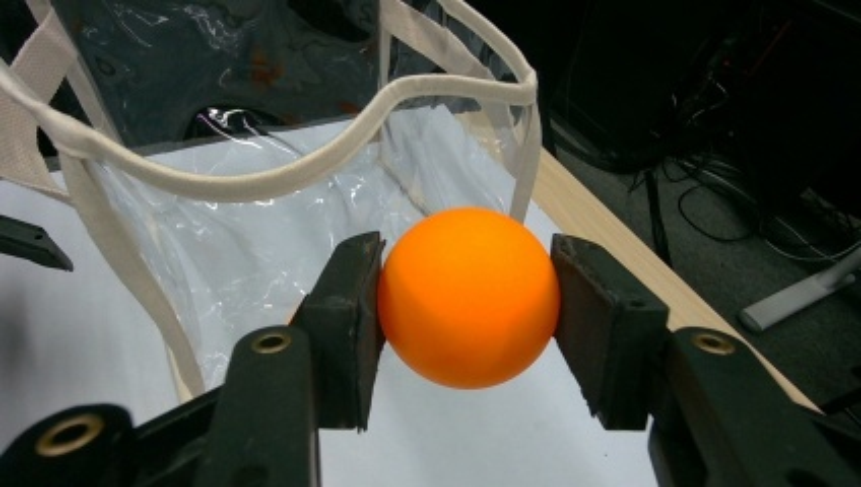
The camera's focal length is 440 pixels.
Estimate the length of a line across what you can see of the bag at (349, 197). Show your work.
Real size: about 22.2 cm
Opposite edges: (53, 197), (528, 197)
Apparent size = 528 - 53 = 475 px
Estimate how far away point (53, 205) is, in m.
0.372
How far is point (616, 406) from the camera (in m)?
0.074
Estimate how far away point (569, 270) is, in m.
0.086
